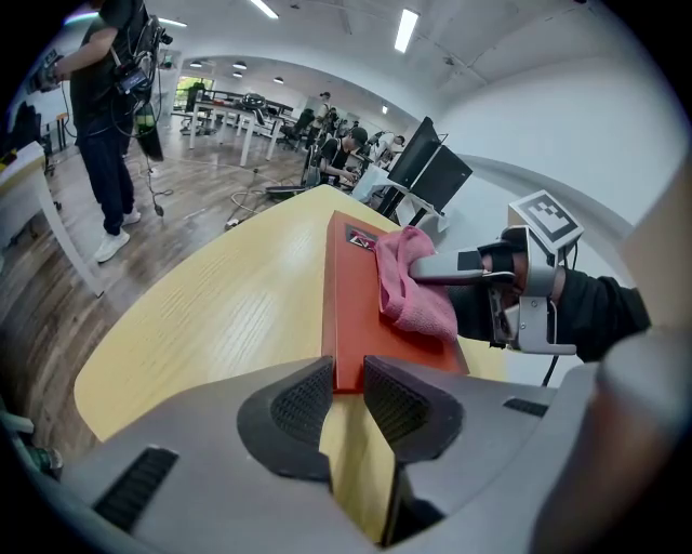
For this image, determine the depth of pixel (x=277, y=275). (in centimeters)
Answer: Around 17.2 centimeters.
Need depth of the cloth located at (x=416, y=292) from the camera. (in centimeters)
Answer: Around 15.8 centimeters.
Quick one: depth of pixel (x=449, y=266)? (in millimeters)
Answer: Around 142 millimeters.
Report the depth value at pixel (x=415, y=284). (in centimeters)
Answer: Around 16.5 centimeters.
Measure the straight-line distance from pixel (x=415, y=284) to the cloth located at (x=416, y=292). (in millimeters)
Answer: Around 11 millimeters.
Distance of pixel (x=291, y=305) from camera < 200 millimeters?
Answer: Yes.
